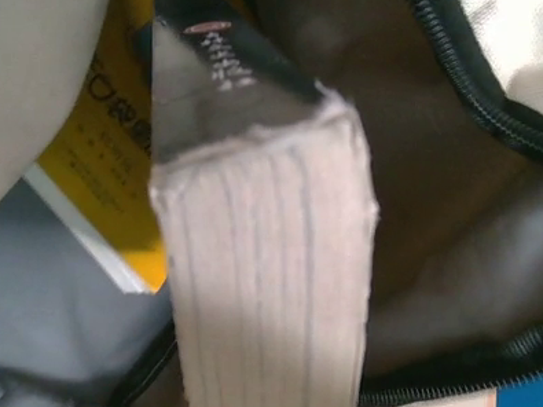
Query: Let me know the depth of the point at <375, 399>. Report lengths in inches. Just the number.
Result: 5.1
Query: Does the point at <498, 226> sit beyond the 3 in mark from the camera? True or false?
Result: true
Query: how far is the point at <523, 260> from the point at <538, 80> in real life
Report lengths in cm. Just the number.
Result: 4.3
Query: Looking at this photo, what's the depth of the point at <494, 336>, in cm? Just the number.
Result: 12.3
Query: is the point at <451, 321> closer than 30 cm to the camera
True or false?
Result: true
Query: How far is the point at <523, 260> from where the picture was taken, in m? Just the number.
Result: 0.124
